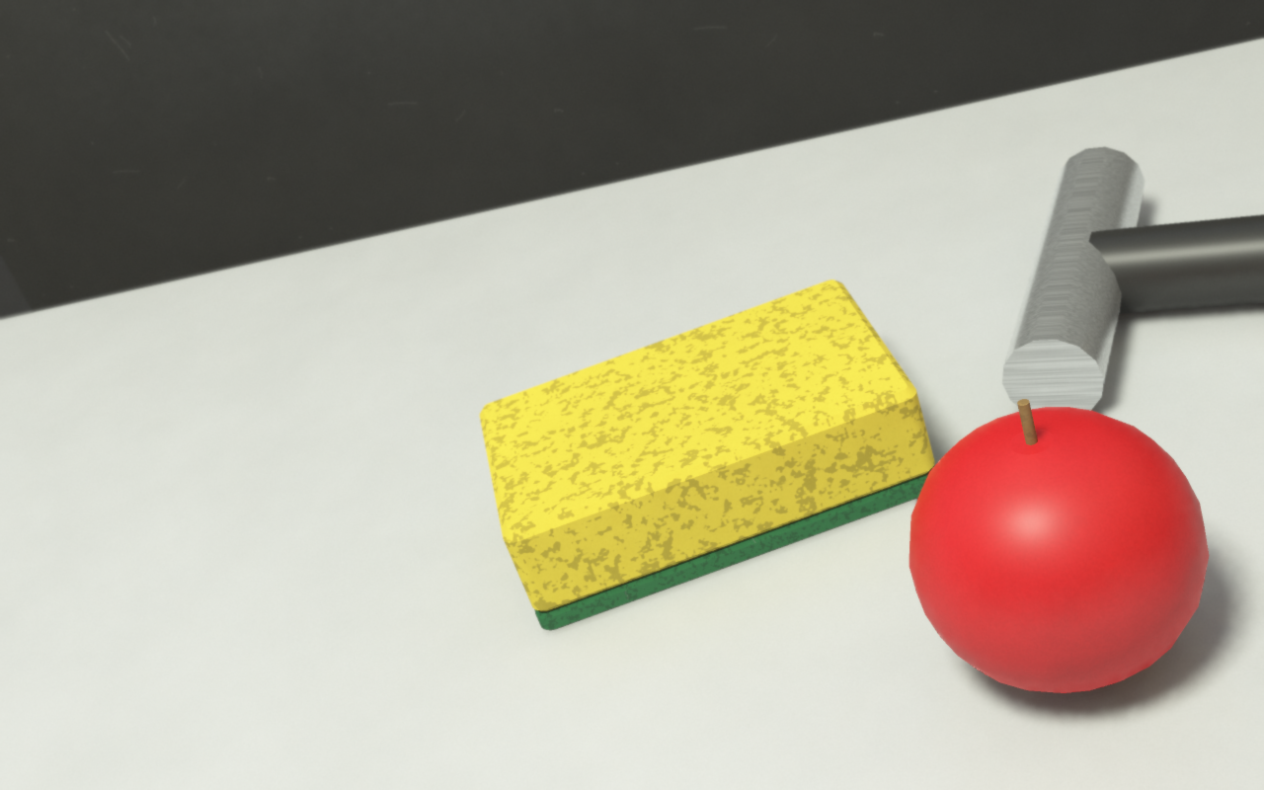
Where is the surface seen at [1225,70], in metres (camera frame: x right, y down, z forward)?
(0.214, -0.117, 0.596)

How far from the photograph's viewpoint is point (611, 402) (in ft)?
1.52

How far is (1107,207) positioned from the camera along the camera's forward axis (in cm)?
49.0

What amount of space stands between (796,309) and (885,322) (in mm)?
55

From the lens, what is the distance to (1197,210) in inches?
20.49

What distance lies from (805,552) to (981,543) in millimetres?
100

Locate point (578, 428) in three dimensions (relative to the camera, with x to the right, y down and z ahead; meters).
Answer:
(-0.015, 0.009, 0.458)

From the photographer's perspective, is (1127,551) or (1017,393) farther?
(1017,393)

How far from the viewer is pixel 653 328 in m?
0.56

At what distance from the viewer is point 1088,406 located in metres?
0.44

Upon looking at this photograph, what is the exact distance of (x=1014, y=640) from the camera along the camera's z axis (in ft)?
1.11

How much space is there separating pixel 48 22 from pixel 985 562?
2.288 feet

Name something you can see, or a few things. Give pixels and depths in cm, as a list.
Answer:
- sponge (702, 452): 42.8 cm

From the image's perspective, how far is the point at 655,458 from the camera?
433mm

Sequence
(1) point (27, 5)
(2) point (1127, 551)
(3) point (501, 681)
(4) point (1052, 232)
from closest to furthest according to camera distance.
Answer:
(2) point (1127, 551) < (3) point (501, 681) < (4) point (1052, 232) < (1) point (27, 5)

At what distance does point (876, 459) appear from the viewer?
431mm

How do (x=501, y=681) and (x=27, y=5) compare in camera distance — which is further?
(x=27, y=5)

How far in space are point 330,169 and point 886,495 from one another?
53.9 cm
